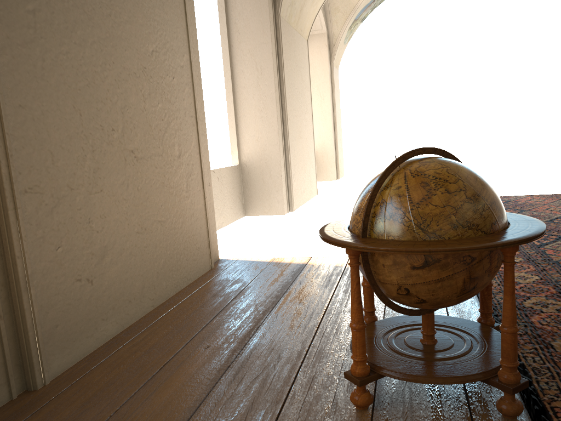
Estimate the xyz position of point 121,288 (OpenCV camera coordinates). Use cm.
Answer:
(-141, 60, 431)

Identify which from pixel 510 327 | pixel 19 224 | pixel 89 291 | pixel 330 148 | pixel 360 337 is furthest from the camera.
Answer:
pixel 330 148

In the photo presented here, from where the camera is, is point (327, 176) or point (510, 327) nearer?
point (510, 327)

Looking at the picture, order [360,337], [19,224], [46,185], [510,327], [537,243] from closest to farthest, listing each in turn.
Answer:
[510,327] < [360,337] < [19,224] < [46,185] < [537,243]

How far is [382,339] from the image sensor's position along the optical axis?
123 inches

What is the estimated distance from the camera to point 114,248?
4231mm

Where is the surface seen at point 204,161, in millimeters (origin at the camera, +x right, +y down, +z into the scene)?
(-999, -766, 6397)

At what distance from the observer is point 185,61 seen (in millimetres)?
5747

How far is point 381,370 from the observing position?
8.98 feet

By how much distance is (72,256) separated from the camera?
3692mm

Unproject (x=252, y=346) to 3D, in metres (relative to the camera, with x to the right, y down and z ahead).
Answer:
(-0.22, 0.97, 3.76)

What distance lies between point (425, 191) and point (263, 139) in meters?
7.96

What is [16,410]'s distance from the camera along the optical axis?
305 cm

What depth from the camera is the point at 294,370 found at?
3.30 meters

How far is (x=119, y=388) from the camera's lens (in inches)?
127

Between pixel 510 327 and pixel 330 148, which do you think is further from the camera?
pixel 330 148

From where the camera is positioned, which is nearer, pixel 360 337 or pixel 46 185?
pixel 360 337

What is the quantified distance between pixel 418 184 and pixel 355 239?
1.45ft

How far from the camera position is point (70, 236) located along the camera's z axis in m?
3.69

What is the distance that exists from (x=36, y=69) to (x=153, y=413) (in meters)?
2.46

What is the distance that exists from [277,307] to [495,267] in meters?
2.37

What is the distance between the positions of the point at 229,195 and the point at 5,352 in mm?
6844

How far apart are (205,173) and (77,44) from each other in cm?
274
